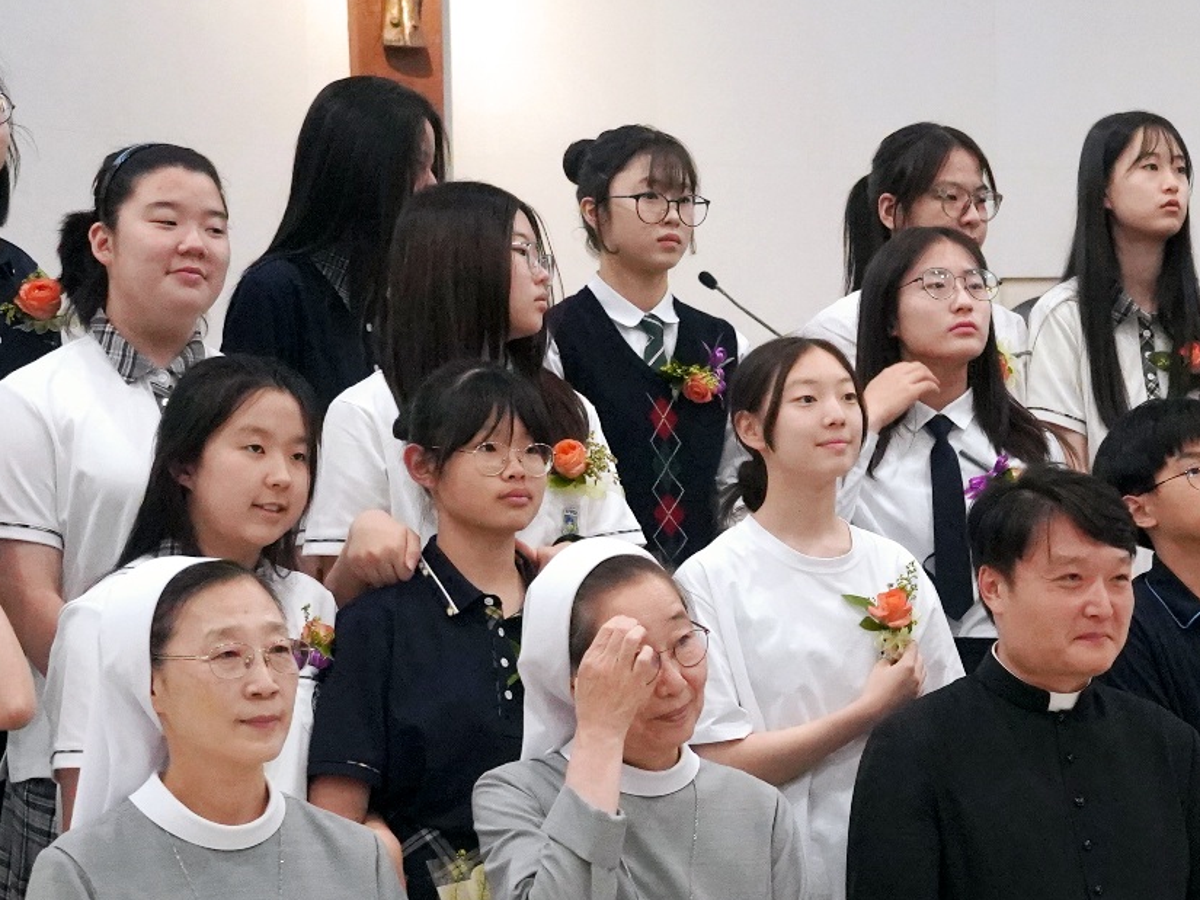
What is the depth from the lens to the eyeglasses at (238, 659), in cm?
355.0
